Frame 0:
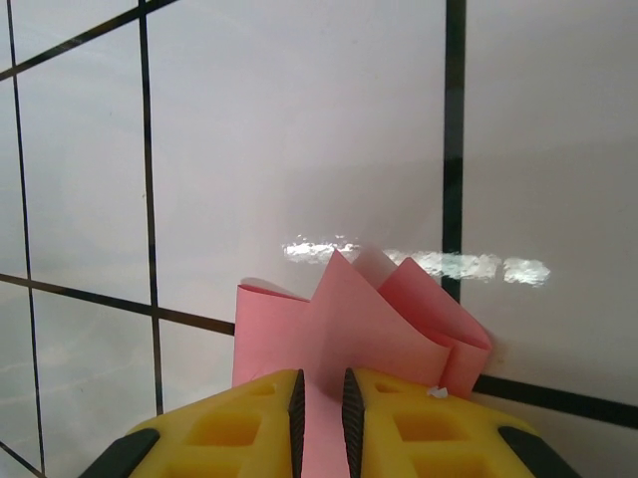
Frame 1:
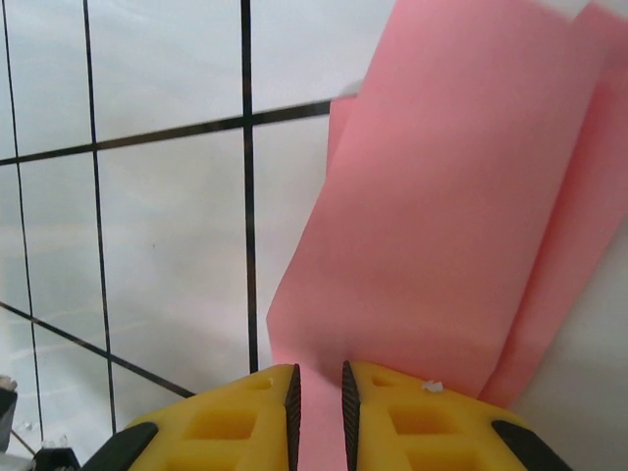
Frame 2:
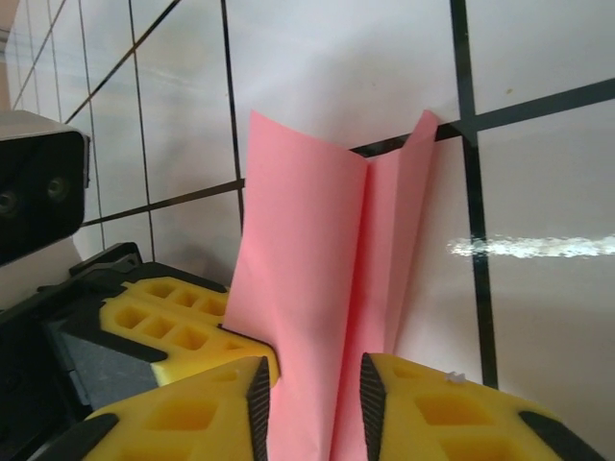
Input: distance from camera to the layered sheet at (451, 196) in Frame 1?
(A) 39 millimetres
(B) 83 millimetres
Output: B
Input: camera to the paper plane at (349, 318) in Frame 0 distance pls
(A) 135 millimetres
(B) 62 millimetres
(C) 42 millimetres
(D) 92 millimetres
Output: D
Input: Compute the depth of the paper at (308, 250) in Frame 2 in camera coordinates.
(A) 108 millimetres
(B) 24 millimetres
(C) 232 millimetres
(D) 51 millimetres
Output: A
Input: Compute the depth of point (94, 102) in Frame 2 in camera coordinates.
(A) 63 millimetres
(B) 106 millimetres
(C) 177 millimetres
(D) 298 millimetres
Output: D
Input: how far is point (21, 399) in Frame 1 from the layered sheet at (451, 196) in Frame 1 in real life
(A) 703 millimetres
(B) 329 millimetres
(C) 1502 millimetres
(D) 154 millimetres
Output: B
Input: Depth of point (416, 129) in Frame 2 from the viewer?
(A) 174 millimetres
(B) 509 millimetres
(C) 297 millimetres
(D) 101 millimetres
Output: D
